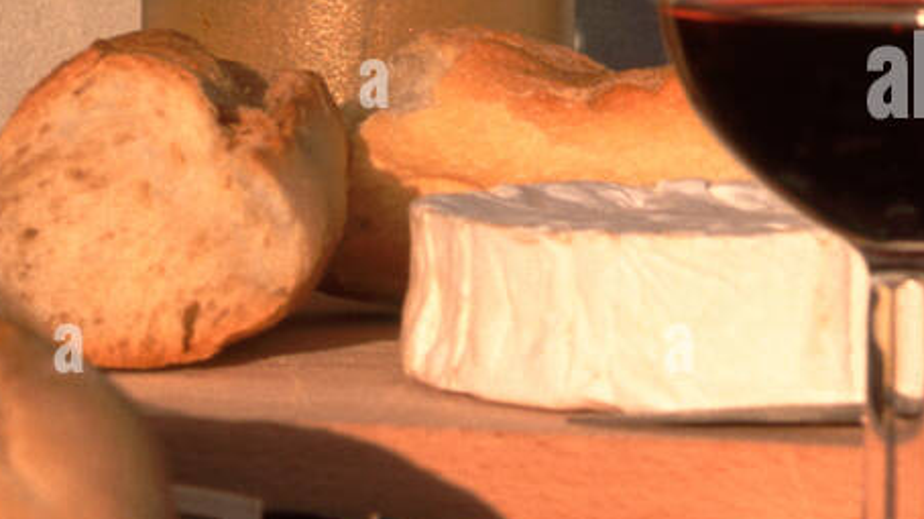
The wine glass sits 70.3 centimetres from the camera.
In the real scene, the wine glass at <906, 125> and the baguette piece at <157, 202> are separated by 18.3 centimetres, point to point.
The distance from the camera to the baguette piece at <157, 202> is 83.5 centimetres.
